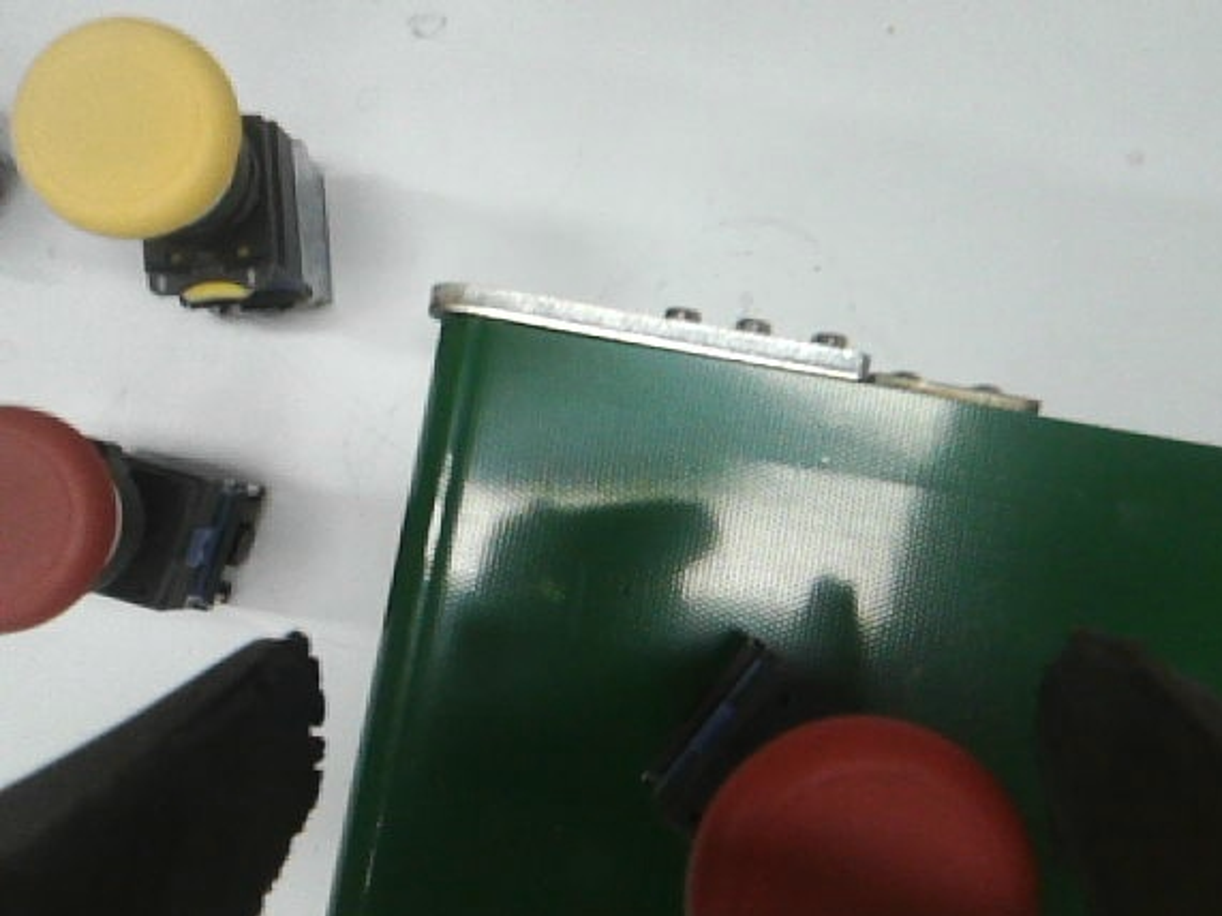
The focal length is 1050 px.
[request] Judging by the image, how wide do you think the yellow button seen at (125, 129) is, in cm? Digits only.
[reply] 3.8
